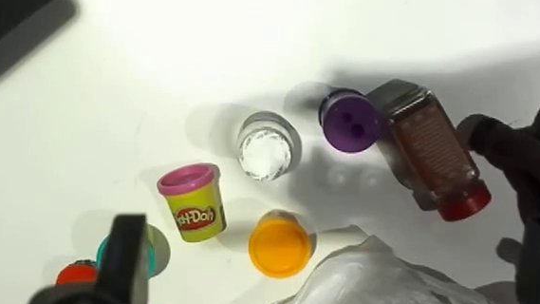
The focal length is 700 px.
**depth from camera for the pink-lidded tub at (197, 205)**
Approx. 0.58 metres.

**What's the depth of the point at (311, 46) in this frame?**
Approx. 0.60 metres.

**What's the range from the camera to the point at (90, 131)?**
Approx. 0.62 metres.

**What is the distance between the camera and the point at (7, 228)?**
Approx. 0.64 metres.

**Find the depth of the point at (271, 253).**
Approx. 0.57 metres.

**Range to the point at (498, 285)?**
Approx. 0.64 metres.

